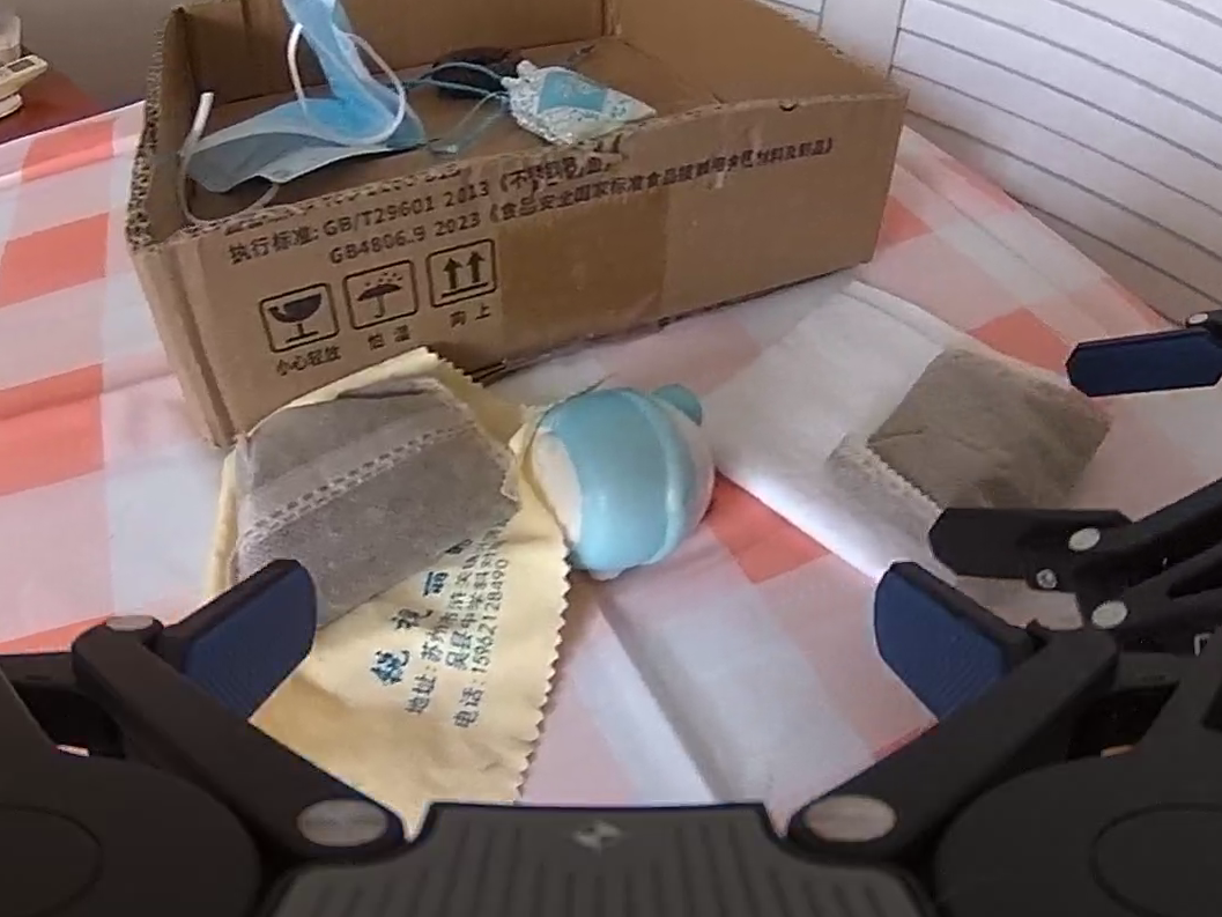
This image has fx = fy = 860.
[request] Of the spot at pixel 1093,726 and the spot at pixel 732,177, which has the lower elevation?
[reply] the spot at pixel 732,177
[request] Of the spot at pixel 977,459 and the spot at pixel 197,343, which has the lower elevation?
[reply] the spot at pixel 977,459
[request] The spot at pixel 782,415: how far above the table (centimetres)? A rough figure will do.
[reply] ~0cm
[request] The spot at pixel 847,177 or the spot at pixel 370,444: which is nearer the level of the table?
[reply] the spot at pixel 370,444
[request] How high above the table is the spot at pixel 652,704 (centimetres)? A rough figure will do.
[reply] ~0cm
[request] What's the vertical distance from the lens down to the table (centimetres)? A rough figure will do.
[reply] ~19cm
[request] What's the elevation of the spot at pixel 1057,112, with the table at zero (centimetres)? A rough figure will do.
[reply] ~2cm
